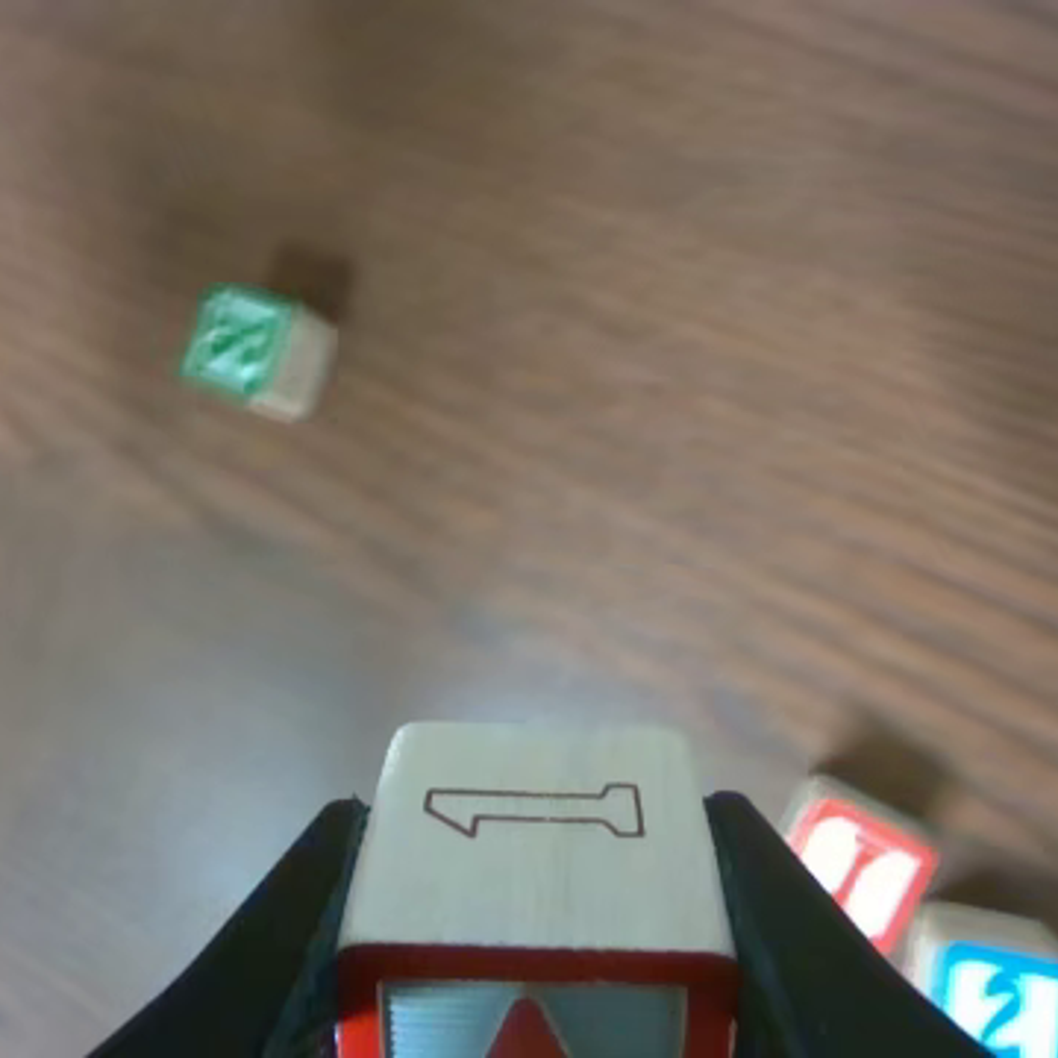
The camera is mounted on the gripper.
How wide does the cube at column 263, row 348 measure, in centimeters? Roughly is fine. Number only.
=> 4
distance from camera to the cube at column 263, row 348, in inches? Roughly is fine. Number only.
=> 11
